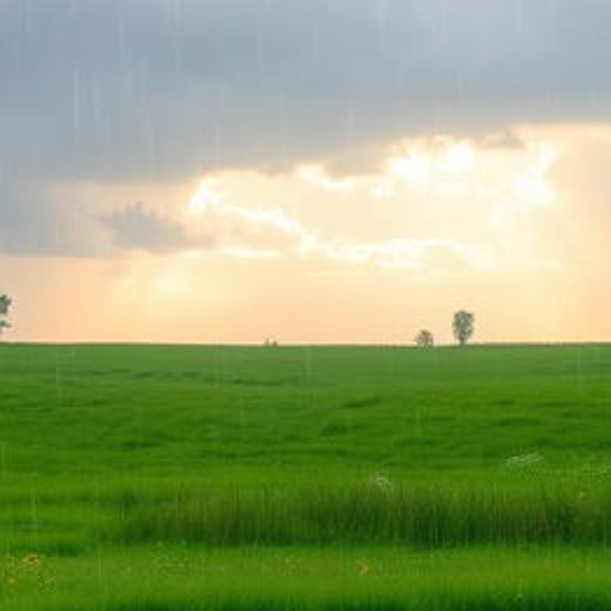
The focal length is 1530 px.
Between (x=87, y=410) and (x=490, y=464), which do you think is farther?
(x=87, y=410)

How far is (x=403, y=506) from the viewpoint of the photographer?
16.9 m

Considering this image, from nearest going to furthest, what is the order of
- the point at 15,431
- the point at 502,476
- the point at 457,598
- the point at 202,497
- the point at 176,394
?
the point at 457,598
the point at 202,497
the point at 502,476
the point at 15,431
the point at 176,394

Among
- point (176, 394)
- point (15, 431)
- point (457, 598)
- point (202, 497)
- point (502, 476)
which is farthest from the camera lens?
point (176, 394)

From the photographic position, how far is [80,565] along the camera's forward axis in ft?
48.7

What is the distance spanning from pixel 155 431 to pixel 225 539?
18777mm

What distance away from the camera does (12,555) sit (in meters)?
16.3

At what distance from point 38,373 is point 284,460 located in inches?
1201

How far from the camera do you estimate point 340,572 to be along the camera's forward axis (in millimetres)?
13702

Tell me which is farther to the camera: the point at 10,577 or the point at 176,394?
the point at 176,394

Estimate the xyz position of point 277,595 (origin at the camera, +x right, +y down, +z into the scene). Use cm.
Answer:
(-23, 235, 1226)

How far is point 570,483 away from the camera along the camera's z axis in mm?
19543

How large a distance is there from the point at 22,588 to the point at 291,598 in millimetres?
2399

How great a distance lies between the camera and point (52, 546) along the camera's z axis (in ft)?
56.2

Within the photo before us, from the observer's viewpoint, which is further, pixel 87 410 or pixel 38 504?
pixel 87 410

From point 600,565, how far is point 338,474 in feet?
40.4

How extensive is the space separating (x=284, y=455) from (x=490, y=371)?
110 feet

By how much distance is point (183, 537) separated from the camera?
1753 cm

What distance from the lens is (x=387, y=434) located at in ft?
112

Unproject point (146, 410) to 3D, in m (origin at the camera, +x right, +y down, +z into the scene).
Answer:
(-4.13, 2.75, 39.72)

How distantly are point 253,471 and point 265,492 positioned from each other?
941 cm

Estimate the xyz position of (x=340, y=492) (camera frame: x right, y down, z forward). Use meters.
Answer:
(0.40, 2.14, 17.34)

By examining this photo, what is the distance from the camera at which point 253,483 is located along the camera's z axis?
23.3 metres
